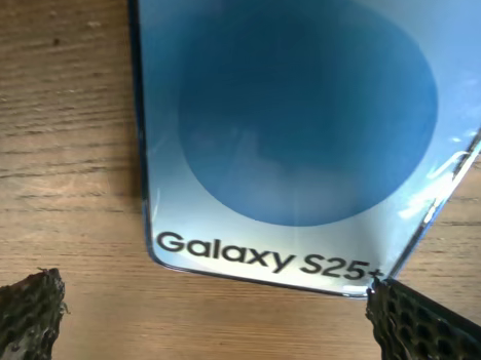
What is the full left/right, up/down, forward/back move of the jaws toward the phone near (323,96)? I need it in mm. right by 22 millimeters, up by 57 millimeters, back by 2 millimeters
